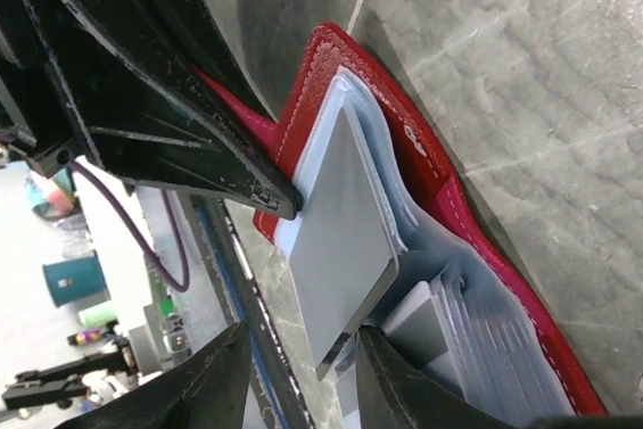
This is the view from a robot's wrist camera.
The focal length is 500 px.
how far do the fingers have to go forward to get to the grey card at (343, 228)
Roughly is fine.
2 cm.
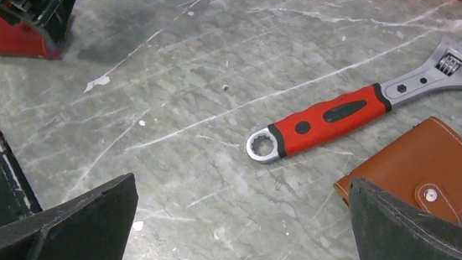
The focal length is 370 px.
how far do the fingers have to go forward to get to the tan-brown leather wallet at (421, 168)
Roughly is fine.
9 cm.
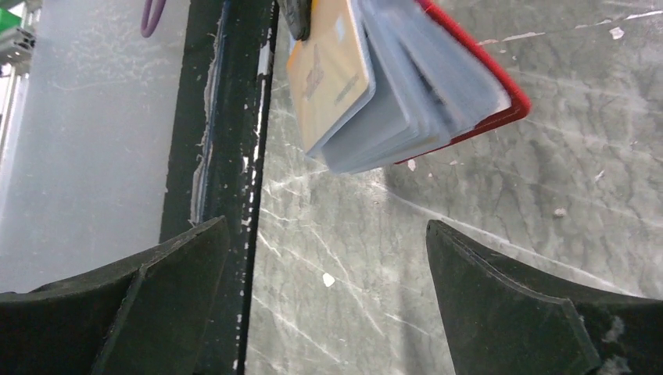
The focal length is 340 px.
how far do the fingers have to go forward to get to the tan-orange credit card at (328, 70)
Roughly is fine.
5 cm.
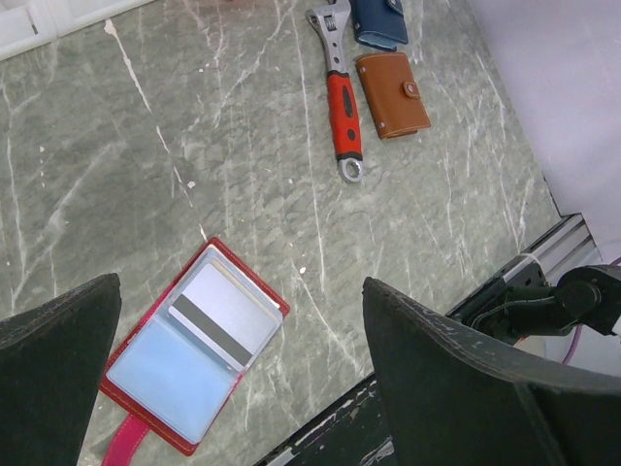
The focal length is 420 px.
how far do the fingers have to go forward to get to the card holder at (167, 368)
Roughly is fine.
5 cm.
